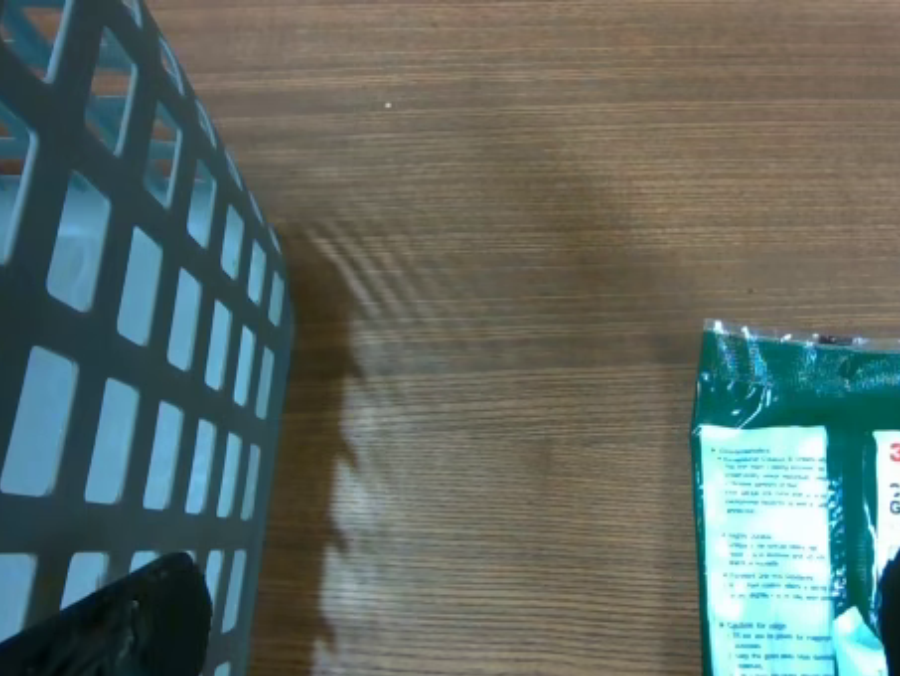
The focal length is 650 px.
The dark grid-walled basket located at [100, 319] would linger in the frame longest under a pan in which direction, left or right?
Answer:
left
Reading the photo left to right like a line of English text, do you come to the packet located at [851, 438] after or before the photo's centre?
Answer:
after
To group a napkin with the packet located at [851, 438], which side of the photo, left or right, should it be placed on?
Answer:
right
